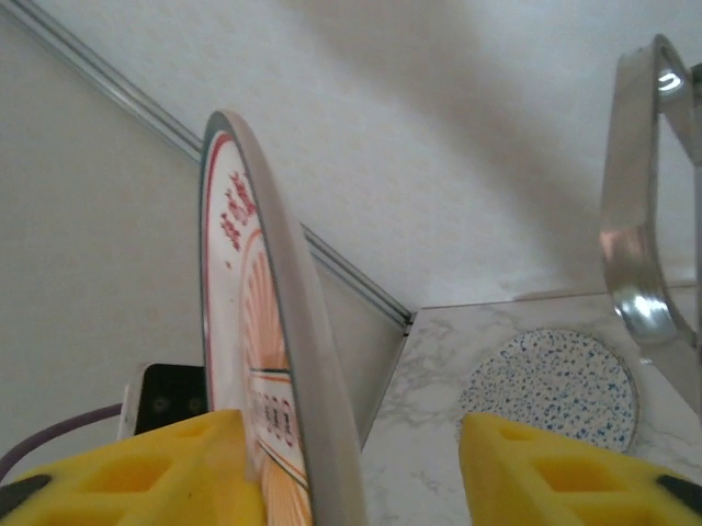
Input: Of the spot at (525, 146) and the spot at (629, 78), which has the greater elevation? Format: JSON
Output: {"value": "spot at (629, 78)"}
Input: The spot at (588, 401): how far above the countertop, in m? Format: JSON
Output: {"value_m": 0.016}
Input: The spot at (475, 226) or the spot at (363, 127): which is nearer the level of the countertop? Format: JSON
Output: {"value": "spot at (475, 226)"}
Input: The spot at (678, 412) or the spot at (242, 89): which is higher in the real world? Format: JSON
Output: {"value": "spot at (242, 89)"}
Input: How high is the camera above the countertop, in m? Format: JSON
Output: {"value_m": 0.553}
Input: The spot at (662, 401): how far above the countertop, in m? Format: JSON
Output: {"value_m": 0.000}
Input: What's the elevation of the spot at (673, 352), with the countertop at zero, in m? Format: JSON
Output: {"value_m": 0.357}
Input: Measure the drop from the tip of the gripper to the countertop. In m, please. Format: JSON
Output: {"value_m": 0.494}
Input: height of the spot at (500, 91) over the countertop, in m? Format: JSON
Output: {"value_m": 0.370}
